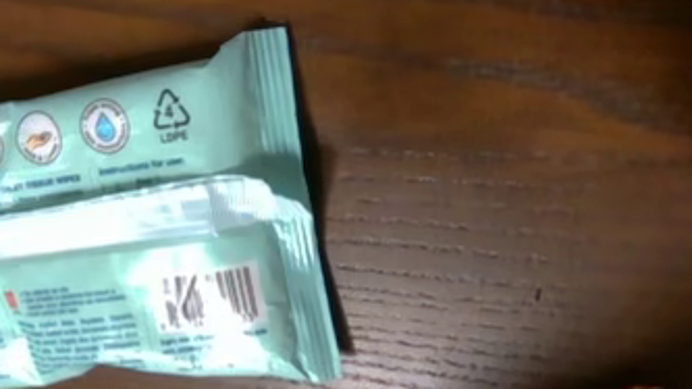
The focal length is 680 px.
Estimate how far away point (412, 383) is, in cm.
17.5
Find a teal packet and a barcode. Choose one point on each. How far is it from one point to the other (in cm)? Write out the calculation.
Teal packet: pixel (161, 279), depth: about 16.9 cm
Barcode: pixel (210, 300), depth: about 16.8 cm
Offset in the image plane: about 1.4 cm
Depth offset = 16.9 - 16.8 = 0.1 cm
Total distance = sqrt(offset in the image plane^2 + depth offset^2) = sqrt(1.4^2 + 0.1^2) = 1.4 cm
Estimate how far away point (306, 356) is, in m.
0.172
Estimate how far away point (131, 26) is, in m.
0.173
